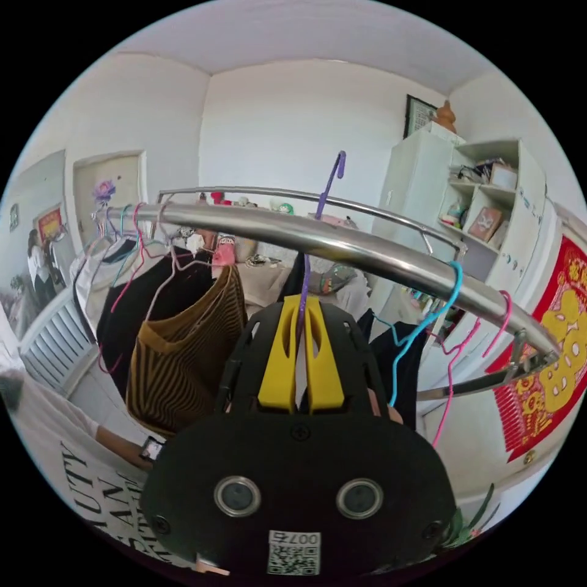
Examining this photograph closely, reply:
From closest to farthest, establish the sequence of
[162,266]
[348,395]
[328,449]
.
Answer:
[328,449], [348,395], [162,266]

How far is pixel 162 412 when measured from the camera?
0.787ft

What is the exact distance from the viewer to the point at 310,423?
0.151 ft

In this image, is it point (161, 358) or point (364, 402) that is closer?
point (364, 402)

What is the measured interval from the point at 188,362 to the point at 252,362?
14.05 inches

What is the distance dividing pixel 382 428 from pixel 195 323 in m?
0.392

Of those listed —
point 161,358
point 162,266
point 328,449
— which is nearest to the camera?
point 328,449

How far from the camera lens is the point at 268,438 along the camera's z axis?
0.042 m

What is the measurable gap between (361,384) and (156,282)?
1.567 feet

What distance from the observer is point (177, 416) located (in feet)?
0.903

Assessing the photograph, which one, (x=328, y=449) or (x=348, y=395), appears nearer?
(x=328, y=449)

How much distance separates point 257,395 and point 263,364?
0.014 m

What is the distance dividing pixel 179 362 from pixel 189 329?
7.4 centimetres

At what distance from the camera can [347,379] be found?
0.064 metres

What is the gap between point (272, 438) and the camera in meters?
0.042

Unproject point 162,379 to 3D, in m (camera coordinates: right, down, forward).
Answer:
(-0.251, 0.152, 0.247)

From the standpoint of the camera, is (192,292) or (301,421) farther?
(192,292)

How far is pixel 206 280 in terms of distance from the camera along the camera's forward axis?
0.522 meters

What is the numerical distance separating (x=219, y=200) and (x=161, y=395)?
247.4 centimetres

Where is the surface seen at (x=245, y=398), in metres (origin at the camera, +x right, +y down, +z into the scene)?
(-0.019, 0.039, 0.059)

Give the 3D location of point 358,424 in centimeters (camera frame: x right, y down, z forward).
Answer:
(2.1, 4.0, 4.4)

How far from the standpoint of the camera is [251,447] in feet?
0.129

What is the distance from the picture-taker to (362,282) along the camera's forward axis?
5.088 ft
